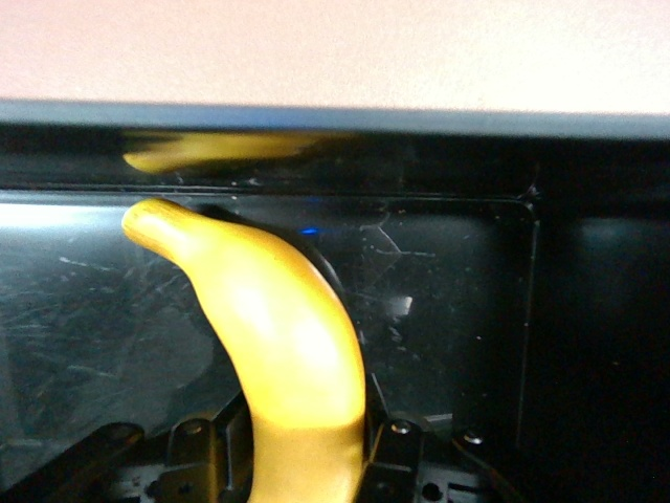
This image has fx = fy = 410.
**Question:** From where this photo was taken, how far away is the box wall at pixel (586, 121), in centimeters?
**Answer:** ~6.2 centimeters

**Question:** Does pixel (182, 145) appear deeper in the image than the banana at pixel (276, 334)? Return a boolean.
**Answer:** false

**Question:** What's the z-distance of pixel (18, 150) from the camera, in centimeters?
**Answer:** ~8.6 centimeters

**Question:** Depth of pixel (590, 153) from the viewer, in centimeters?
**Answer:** ~7.8 centimeters

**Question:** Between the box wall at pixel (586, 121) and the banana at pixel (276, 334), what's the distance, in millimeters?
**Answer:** ~92 millimeters

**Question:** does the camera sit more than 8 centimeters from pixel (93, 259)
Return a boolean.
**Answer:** true

